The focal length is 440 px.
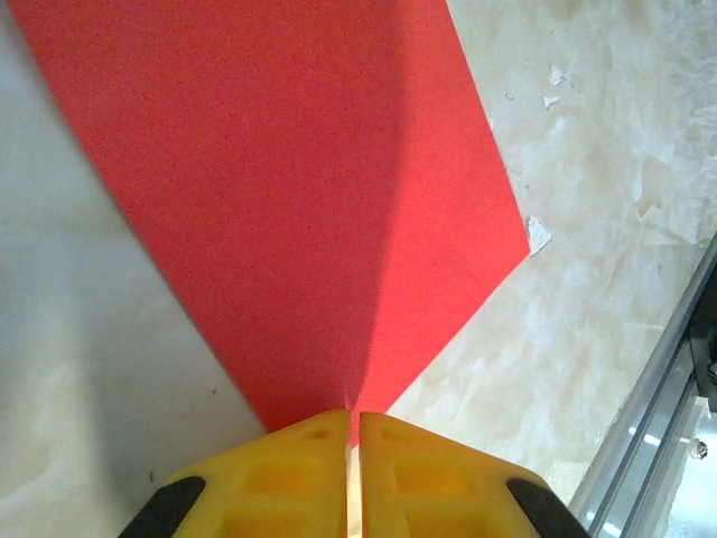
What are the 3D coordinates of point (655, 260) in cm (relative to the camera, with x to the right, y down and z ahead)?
(15.2, -0.6, 21.7)

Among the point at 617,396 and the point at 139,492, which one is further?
the point at 617,396

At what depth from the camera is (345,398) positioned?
97 millimetres

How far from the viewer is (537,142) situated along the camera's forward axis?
0.14 m

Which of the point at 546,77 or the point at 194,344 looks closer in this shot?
the point at 194,344

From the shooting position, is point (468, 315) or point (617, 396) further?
point (617, 396)

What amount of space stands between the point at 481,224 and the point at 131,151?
92 mm

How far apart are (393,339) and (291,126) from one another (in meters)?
0.05

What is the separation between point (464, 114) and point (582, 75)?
0.251 ft

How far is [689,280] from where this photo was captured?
253 mm

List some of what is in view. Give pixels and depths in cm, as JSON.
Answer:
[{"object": "pale table", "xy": [583, 279], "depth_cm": 16.7}]

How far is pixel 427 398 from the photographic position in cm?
11.4

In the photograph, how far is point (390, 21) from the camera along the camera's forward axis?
0.10 meters

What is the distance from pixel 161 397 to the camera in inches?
2.89

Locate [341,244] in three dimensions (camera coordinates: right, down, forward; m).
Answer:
(-0.002, -0.006, 0.096)

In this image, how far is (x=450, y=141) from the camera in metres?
0.12

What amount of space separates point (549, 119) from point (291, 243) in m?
0.11

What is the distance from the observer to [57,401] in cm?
6.4
